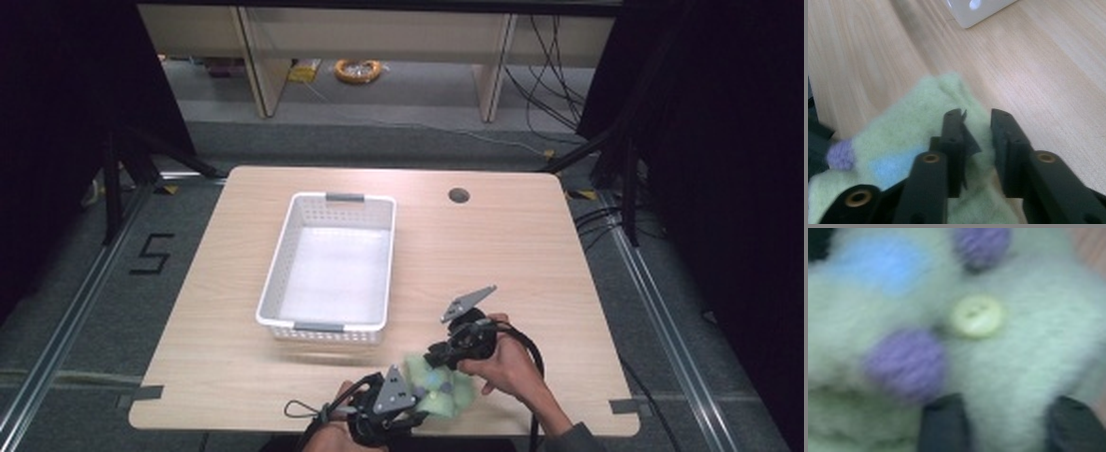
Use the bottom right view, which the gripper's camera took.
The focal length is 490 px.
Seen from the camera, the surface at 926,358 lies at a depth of 92 mm.
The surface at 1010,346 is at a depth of 100 mm.
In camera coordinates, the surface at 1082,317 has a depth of 98 mm.
